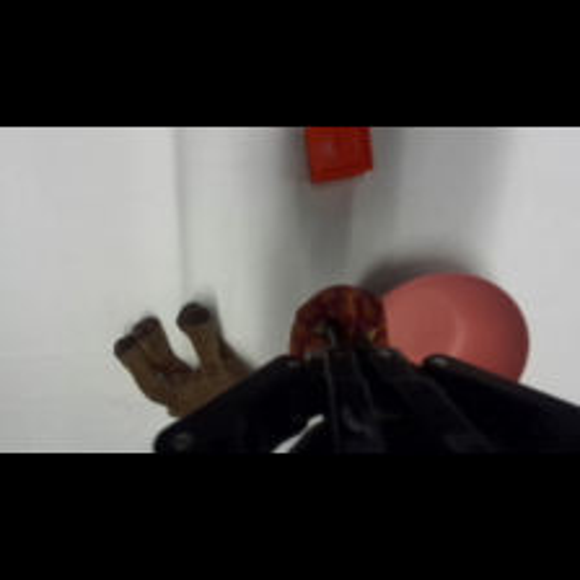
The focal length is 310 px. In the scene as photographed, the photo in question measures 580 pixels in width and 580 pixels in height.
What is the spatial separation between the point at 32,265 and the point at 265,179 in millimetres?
297

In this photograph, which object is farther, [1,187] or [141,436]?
[141,436]

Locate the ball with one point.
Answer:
(337, 314)

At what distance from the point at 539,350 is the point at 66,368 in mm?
591

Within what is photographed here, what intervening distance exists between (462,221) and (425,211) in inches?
1.64

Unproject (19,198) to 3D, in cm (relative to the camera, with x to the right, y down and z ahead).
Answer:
(-30.9, -10.9, 35.6)

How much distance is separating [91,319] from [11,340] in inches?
4.48

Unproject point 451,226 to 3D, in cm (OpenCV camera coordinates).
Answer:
(17.7, -7.4, 34.5)

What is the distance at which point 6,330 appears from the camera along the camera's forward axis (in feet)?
1.299

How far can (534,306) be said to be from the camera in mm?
362

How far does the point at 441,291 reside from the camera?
1.133ft

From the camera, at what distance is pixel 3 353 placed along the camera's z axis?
404mm

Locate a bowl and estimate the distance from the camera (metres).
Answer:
(454,324), 0.362 metres

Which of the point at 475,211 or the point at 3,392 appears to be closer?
the point at 475,211

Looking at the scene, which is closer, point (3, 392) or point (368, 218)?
point (368, 218)

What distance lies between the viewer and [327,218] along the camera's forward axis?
1.141ft

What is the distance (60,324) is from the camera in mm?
391

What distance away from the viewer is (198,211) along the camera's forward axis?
35.1 cm

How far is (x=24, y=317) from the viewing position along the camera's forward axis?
39.0 centimetres
